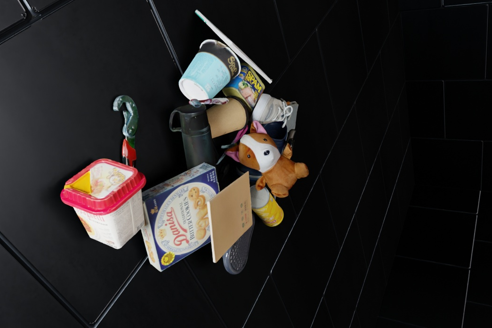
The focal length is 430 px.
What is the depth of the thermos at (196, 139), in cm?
99.0
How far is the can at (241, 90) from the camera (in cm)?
111.0
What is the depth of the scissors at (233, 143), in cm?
113.5
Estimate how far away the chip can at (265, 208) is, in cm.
124.9
